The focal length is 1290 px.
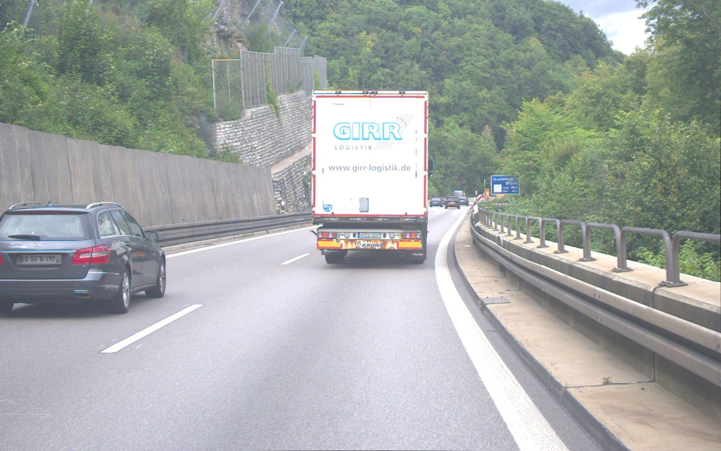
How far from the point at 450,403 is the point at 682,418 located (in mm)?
2108

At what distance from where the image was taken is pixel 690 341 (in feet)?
26.0

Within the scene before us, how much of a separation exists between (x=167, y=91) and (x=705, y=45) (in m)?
31.9

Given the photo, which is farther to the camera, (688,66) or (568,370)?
(688,66)

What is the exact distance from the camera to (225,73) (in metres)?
64.1

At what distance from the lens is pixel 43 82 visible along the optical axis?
139 ft

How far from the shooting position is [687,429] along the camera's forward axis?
789 cm

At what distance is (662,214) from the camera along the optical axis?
120 feet

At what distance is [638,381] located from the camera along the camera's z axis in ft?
32.6

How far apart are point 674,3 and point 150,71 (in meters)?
30.2

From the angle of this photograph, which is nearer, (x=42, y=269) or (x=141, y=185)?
(x=42, y=269)

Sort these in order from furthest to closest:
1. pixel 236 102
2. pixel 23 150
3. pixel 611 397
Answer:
1. pixel 236 102
2. pixel 23 150
3. pixel 611 397

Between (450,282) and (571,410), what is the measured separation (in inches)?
581

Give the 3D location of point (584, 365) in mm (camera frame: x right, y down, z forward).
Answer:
(1938, 1227, 10992)

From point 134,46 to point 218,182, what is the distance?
11.5 metres

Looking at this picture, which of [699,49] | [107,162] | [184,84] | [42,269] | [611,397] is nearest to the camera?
[611,397]

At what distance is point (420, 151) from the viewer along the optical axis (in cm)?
2730

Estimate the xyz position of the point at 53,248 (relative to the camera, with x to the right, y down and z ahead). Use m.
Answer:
(-3.58, 0.33, 15.16)

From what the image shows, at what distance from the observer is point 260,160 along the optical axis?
66013 millimetres

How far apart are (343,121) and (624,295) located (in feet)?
54.7

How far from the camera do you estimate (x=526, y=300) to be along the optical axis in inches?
709

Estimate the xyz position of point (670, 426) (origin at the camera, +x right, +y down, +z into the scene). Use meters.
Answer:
(1.93, 1.26, 7.95)

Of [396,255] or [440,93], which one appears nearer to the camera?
[440,93]
